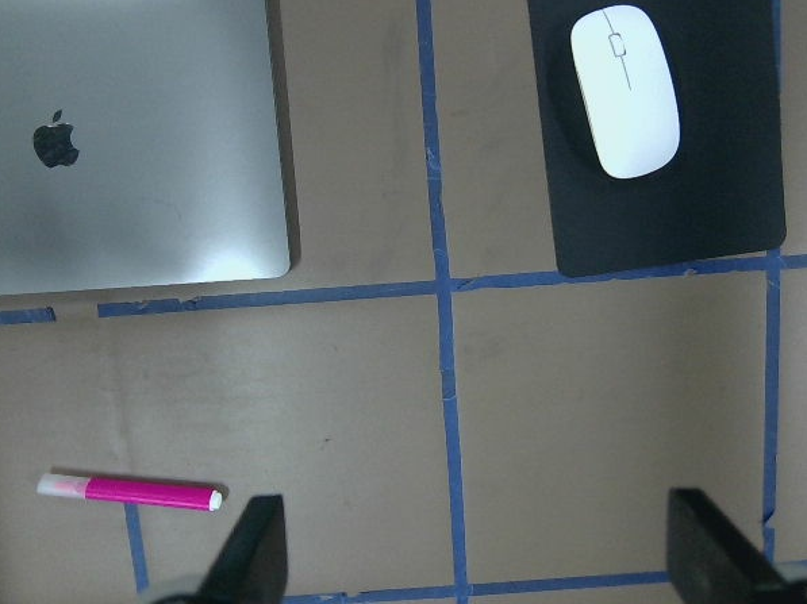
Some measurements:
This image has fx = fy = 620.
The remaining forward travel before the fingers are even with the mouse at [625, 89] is 26.1 centimeters.
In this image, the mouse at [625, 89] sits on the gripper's right.
